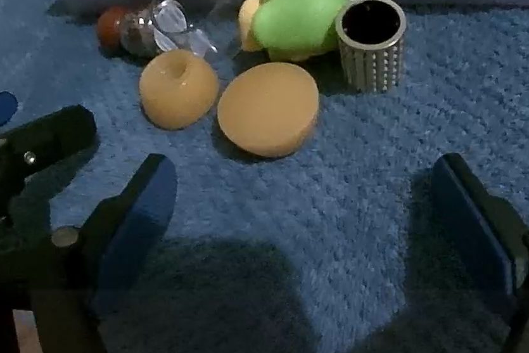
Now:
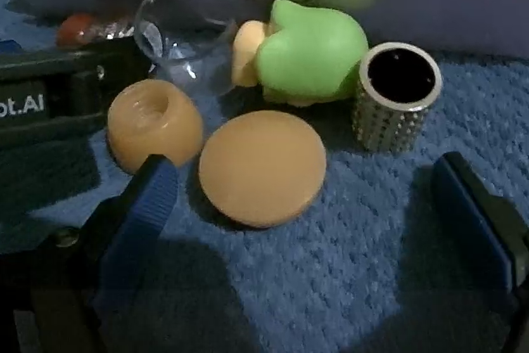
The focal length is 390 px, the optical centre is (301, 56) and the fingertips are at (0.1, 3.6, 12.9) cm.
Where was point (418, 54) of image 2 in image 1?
[386, 3]
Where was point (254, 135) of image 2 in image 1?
[260, 84]
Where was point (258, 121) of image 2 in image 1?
[263, 73]
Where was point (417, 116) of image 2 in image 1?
[394, 56]
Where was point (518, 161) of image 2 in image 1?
[495, 93]
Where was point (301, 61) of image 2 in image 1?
[290, 23]
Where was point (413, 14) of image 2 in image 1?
out of view
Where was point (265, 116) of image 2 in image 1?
[268, 68]
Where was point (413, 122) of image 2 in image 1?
[395, 63]
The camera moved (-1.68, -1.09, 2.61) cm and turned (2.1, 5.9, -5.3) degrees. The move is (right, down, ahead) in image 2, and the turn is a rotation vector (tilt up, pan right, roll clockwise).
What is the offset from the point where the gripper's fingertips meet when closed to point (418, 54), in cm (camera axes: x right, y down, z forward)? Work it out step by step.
Match in image 1: (386, 3)
Lens distortion: small
Corrected for the turn = (386, 3) rotated by (-2.1, -5.9, 5.3) degrees = (348, 24)
Parallax in x = 348 − 418 = -70 px
Pixels from centre = 348 − 301 = 47 px
Depth = (focal length × move right − pixels from centre × move ahead) ÷ parallax = (390 × (-1.68) − 47 × 2.61) ÷ (-70) = (-655.2 − 122.67) ÷ (-70) = -777.87 ÷ (-70) = 11.1 cm
Right of the camera = (x − centre x) × depth ÷ focal length = (418 − 301) × 11.1 ÷ 390 = 3.3 cm
Down from the camera = (y − centre y) × depth ÷ focal length = (54 − 56) × 11.1 ÷ 390 = -0.1 cm
Offset = (right, down, depth) − fingertips = (3.3, -0.1, 11.1) − (0.1, 3.6, 12.9) = (3.2, -3.7, -1.8) cm
Between the fingers? no
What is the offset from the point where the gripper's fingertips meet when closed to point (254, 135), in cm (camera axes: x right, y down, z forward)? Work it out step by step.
Match in image 1: (260, 84)
Lens distortion: small
Corrected for the turn = (260, 84) rotated by (-2.1, -5.9, 5.3) degrees = (216, 93)
Parallax in y = 93 − 135 = -42 px
Pixels from centre = 93 − 56 = 37 px
Depth = (focal length × move down − pixels from centre × move ahead) ÷ parallax = (390 × (-1.09) − 37 × 2.61) ÷ (-42) = (-425.1 − 96.57) ÷ (-42) = -521.67 ÷ (-42) = 12.4 cm
Right of the camera = (x − centre x) × depth ÷ focal length = (254 − 301) × 12.4 ÷ 390 = -1.5 cm
Down from the camera = (y − centre y) × depth ÷ focal length = (135 − 56) × 12.4 ÷ 390 = 2.5 cm
Offset = (right, down, depth) − fingertips = (-1.5, 2.5, 12.4) − (0.1, 3.6, 12.9) = (-1.6, -1.1, -0.5) cm
Between the fingers? maybe
